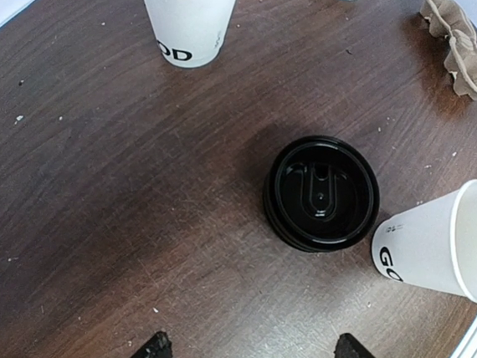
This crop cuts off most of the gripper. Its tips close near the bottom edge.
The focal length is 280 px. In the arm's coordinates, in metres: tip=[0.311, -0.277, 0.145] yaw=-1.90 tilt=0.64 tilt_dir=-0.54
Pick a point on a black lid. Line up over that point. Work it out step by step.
Black lid: pixel (320, 186)
Spot straight below the gripper: (228, 299)
Offset right in the image: about 0.069 m
Offset up in the image: about 0.091 m
Image right, in the arm's axes = (cos(yaw), sin(yaw)) = (cos(-1.90), sin(-1.90)) = (-0.323, -0.946)
Image up, in the arm's axes = (-sin(yaw), cos(yaw)) = (0.946, -0.323)
Move = offset right * image right + offset up * image up = 0.069 * (-0.323, -0.946) + 0.091 * (0.946, -0.323) = (0.064, -0.095) m
Goal = tip + move = (0.311, -0.277) + (0.064, -0.095) = (0.375, -0.372) m
Length of the move = sqrt(0.064^2 + (-0.095)^2) = 0.115 m
Lined up to begin with (within 0.02 m)? 0.115 >= 0.02, so no
